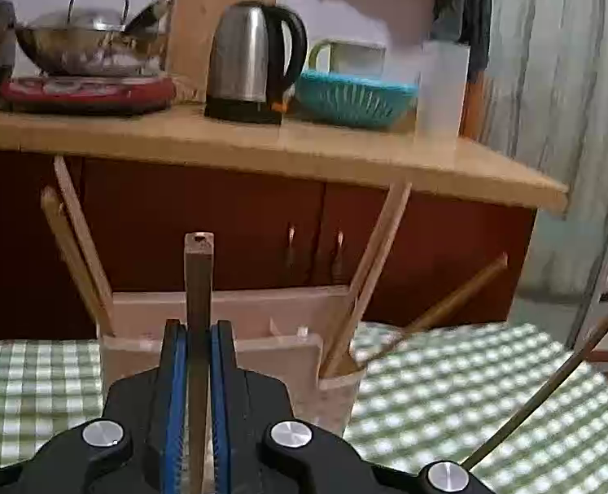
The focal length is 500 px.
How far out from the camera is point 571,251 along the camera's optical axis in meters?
1.712

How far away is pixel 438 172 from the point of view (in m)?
0.728

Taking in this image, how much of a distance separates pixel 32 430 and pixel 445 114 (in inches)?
38.60

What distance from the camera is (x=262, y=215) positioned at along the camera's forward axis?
751mm

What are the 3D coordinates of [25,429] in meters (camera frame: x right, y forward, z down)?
(-0.230, 0.362, 0.163)

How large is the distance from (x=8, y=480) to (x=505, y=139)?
67.63 inches

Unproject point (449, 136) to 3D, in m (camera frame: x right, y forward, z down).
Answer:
(0.331, 1.068, -0.237)

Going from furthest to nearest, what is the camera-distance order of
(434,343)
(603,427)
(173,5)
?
(173,5), (434,343), (603,427)

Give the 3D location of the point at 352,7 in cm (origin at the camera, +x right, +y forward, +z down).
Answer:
(14.3, 117.1, -59.8)

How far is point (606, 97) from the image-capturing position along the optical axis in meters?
1.536

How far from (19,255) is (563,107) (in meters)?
1.689

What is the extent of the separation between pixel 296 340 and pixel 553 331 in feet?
6.034

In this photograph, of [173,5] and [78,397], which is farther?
[173,5]

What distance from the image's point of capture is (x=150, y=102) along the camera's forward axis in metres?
0.877

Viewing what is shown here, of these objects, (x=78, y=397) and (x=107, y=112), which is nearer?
(x=78, y=397)

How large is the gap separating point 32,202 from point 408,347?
60.7 cm

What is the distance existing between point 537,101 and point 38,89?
4.949 feet

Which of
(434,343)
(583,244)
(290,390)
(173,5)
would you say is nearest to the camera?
(290,390)

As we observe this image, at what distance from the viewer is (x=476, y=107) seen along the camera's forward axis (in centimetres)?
123.5

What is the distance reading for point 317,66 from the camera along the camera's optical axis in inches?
40.75

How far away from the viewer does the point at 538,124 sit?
1562mm

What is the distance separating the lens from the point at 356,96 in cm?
97.4

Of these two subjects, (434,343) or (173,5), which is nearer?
(434,343)
